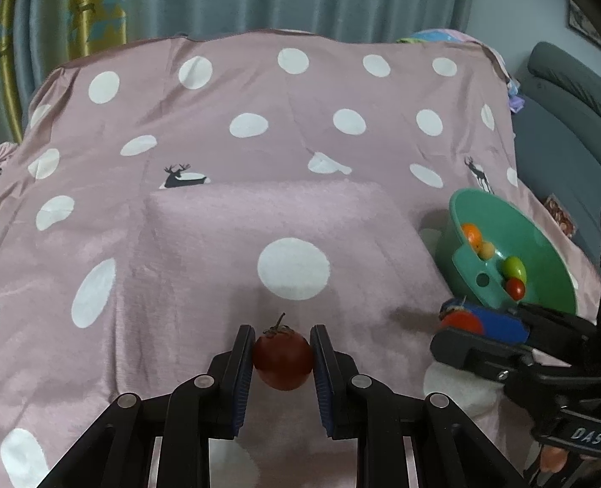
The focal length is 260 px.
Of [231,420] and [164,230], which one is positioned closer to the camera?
[231,420]

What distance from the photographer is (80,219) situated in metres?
0.240

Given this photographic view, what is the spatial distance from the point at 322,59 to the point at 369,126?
190mm

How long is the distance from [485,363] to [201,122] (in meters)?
0.514

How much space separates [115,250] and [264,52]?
0.479 m

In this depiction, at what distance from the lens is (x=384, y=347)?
0.192 meters

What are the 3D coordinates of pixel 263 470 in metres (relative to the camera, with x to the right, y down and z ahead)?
(-0.021, 0.146, 0.120)

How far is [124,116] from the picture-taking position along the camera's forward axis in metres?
0.375

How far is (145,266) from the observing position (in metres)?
0.197

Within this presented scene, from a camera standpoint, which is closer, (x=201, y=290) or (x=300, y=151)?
(x=201, y=290)

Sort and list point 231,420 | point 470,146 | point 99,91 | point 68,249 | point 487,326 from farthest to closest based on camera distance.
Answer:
point 470,146
point 99,91
point 68,249
point 487,326
point 231,420

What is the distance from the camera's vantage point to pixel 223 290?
216 millimetres

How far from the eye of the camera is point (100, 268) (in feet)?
0.621

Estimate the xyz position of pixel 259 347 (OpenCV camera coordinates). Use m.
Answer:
(-0.017, 0.044, 0.103)

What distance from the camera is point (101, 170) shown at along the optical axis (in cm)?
31.7

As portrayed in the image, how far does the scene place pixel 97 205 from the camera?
262mm

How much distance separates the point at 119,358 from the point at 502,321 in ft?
0.798

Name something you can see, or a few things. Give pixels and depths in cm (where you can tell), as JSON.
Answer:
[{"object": "dark red tomato", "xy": [283, 361], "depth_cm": 9.8}, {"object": "bowl", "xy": [540, 246]}, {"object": "grey sofa", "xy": [573, 116]}]
